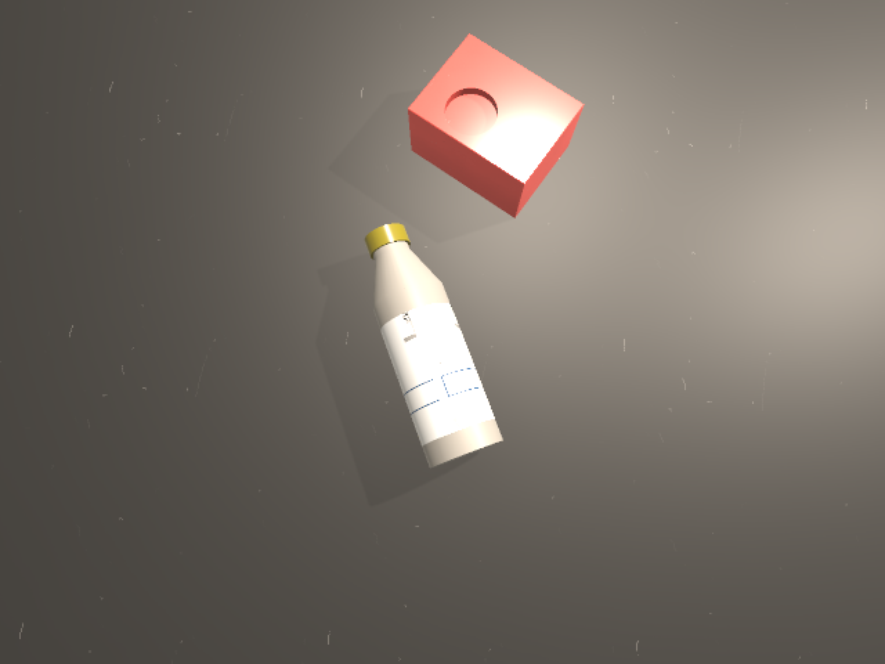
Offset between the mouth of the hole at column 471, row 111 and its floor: 0.3 inches
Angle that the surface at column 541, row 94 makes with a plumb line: 90 degrees
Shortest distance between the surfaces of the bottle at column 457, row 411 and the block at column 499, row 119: 2.5 inches
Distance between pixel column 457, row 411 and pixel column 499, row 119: 8.0 inches
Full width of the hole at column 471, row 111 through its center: 1.5 inches
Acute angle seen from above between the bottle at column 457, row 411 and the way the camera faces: 21 degrees
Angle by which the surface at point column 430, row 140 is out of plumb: 0 degrees
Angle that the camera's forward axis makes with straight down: 13 degrees
